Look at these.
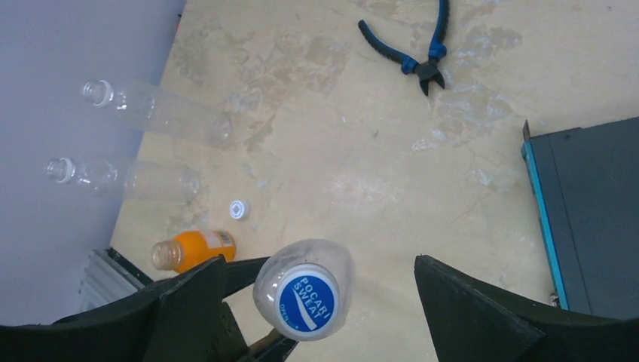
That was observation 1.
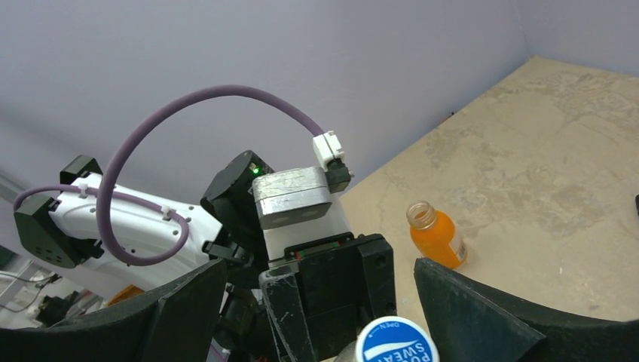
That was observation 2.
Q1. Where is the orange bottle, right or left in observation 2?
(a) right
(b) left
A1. (a)

